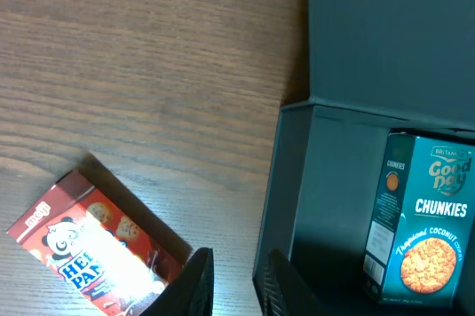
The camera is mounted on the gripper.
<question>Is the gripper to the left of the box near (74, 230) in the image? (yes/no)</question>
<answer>No</answer>
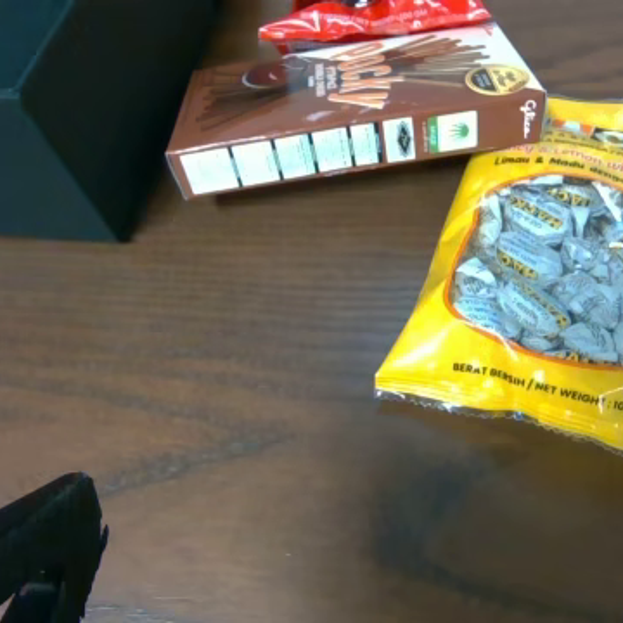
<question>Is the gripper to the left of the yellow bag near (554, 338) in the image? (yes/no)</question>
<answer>Yes</answer>
